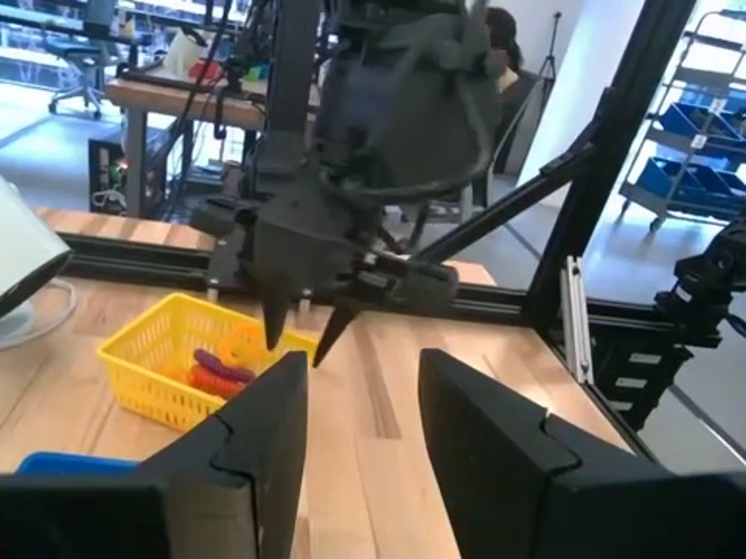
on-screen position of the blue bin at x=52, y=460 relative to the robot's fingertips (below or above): below
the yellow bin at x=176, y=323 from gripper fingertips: 39 cm
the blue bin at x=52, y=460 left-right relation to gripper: left
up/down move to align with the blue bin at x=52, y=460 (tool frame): 14 cm down
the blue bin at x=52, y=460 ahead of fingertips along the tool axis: 14 cm
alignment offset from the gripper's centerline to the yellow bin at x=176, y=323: 15 cm left, 14 cm down
